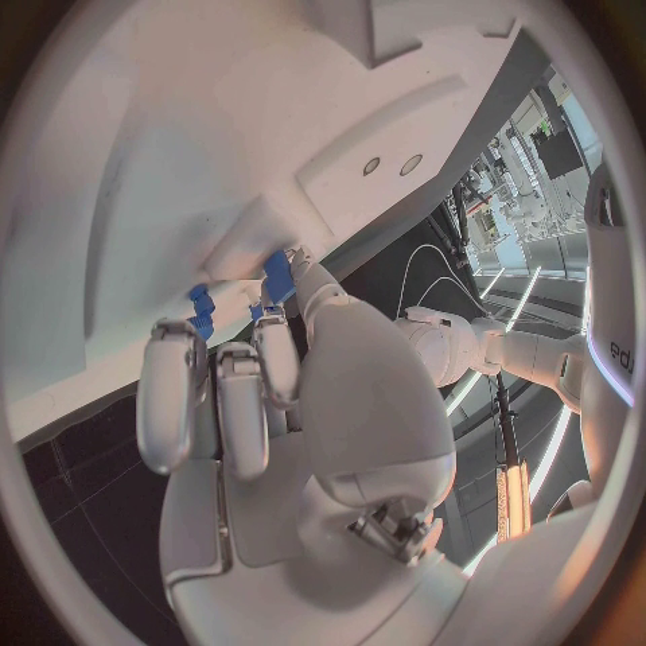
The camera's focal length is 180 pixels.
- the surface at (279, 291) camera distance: 11 centimetres
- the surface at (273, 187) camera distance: 8 centimetres
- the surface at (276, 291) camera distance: 12 centimetres
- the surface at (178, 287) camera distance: 9 centimetres
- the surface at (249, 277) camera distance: 13 centimetres
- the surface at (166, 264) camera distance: 7 centimetres
